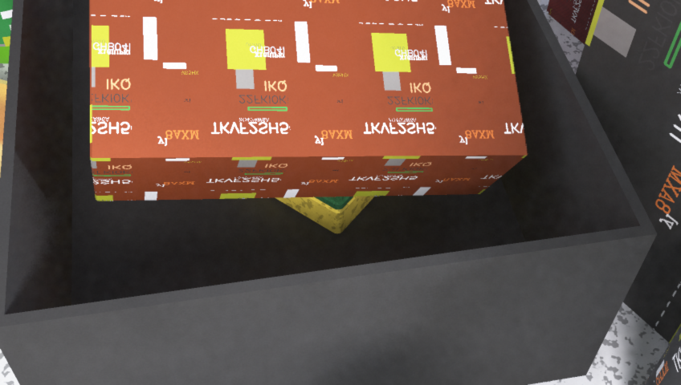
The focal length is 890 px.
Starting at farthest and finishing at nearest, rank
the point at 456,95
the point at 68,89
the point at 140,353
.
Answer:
the point at 68,89, the point at 456,95, the point at 140,353

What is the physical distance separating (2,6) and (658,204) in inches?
15.82

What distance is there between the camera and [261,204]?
0.512 meters

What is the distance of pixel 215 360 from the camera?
370mm

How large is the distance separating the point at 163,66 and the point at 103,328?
118 millimetres

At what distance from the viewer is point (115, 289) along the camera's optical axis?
0.472 meters

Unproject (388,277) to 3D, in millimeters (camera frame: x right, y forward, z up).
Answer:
(19, 345, -33)

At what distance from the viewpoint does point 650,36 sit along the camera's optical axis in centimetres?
37.6

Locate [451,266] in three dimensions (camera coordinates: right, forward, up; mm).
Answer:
(44, 348, -29)

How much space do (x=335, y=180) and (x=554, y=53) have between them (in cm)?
12.2

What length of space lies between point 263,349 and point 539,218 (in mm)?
180

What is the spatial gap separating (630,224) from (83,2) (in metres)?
0.421

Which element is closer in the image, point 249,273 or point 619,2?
point 619,2

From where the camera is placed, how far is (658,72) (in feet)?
1.253

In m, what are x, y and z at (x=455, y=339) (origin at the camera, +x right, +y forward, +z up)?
(0.051, 0.395, -0.066)

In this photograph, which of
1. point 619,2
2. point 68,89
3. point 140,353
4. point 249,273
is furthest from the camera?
point 68,89

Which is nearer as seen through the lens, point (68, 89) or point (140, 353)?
point (140, 353)

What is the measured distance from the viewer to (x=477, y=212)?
51.2 centimetres

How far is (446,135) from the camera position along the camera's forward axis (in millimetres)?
406

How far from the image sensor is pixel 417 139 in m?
0.402

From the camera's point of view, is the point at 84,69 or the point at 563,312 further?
the point at 84,69

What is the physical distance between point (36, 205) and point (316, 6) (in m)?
0.158

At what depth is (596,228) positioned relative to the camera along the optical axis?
1.322 ft
